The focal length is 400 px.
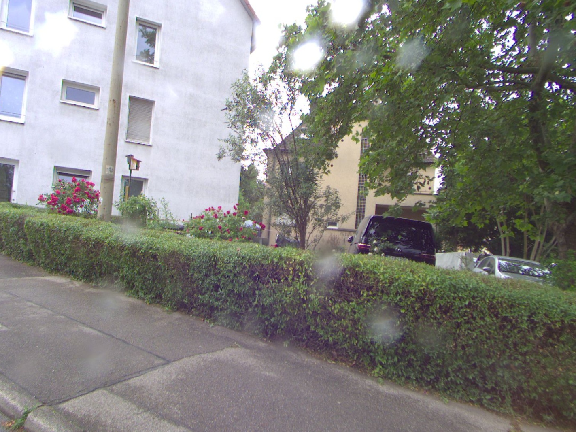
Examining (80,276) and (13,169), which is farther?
(13,169)

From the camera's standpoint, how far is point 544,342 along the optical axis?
341 centimetres

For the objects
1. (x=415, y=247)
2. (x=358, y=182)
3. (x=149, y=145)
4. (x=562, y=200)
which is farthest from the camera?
(x=358, y=182)

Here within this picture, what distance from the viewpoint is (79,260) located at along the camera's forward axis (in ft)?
22.2

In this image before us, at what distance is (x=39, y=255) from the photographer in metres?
7.65

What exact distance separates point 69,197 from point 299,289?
7.30m

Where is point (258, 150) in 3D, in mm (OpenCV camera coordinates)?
(-516, -1082, 6839)

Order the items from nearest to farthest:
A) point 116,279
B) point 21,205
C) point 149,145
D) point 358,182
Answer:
point 116,279 → point 21,205 → point 149,145 → point 358,182

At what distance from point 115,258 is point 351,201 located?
21.8 meters

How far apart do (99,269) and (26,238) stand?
2.91 metres

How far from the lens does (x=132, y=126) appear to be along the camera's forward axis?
45.4 ft

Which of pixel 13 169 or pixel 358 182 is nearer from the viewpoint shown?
pixel 13 169

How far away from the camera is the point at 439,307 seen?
367 centimetres

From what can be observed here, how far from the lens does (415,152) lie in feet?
26.0

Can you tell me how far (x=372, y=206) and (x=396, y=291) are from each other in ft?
76.4

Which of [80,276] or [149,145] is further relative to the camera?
[149,145]

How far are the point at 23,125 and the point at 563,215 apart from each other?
1410 cm

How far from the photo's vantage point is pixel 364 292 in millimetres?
4125

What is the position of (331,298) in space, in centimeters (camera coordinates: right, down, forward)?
(46, 84, 427)

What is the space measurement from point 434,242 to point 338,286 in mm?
5911

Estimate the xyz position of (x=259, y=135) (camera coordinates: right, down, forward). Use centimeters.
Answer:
(-48, -127, 659)

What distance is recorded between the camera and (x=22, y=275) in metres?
6.93

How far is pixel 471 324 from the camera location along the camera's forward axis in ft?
12.2
